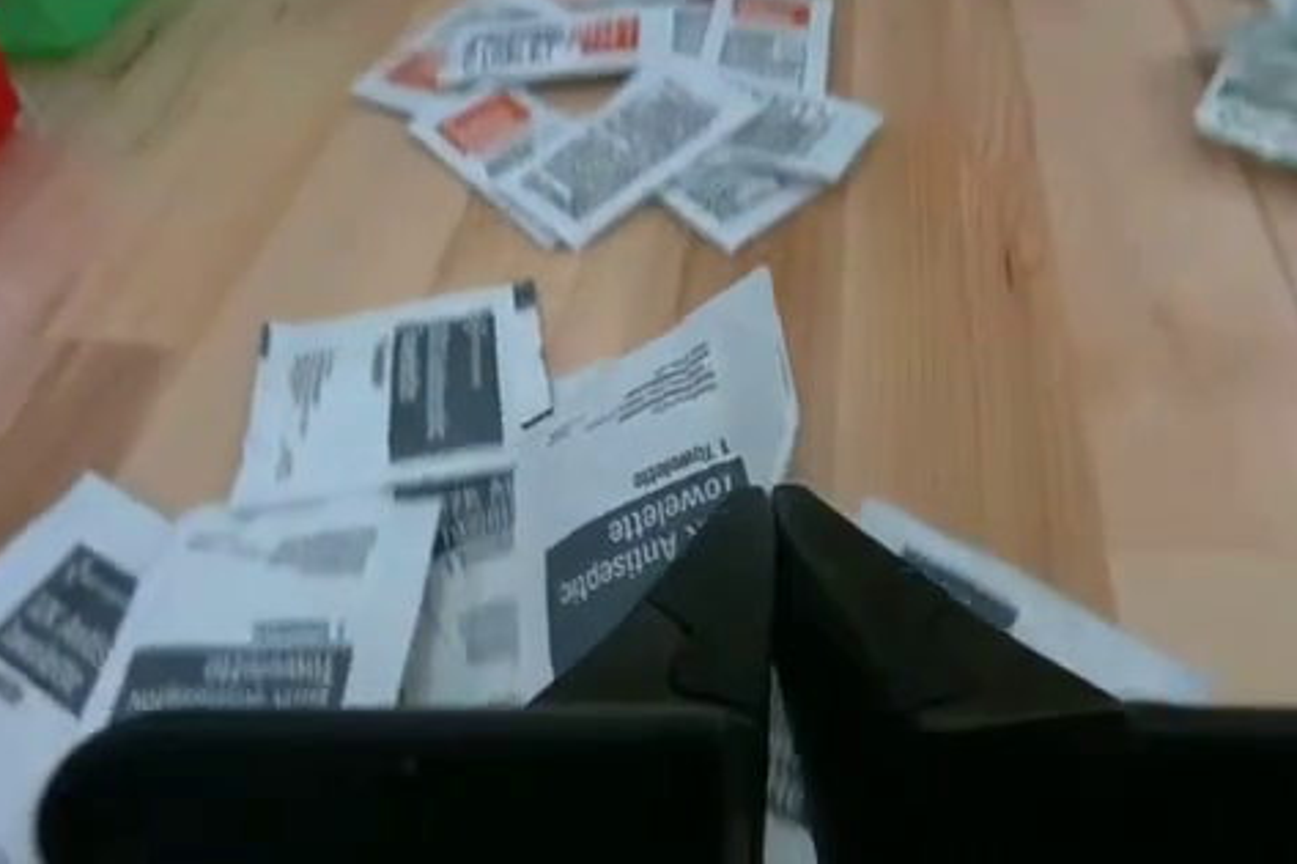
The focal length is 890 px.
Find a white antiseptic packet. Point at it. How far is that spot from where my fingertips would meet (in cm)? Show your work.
Where the fingertips would meet: at (773, 533), depth: about 11.0 cm
White antiseptic packet: at (769, 42), depth: about 23.8 cm
Ahead = object depth - fingertip depth = 23.8 - 11.0 = 12.8 cm
Right of the fingertips: about 1.1 cm
Down from the fingertips: about -10.9 cm
Straight-line distance = sqrt(ahead^2 + right^2 + down^2) = sqrt(12.8^2 + 1.1^2 + (-10.9)^2) = 16.8 cm
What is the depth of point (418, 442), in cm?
16.0
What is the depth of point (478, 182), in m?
0.209
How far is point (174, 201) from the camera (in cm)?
21.4
